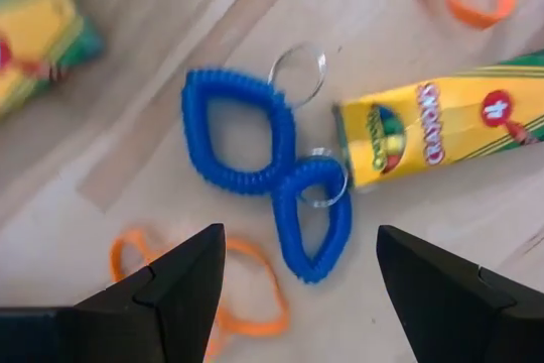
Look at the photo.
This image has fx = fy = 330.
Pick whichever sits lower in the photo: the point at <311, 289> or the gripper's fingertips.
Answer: the point at <311, 289>
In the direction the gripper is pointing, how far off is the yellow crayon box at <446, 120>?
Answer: 4.6 cm
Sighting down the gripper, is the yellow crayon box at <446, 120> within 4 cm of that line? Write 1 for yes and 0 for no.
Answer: 0
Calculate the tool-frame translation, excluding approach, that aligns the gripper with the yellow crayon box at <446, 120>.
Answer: right 6.7 cm, up 3.3 cm
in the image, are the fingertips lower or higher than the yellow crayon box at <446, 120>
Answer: lower
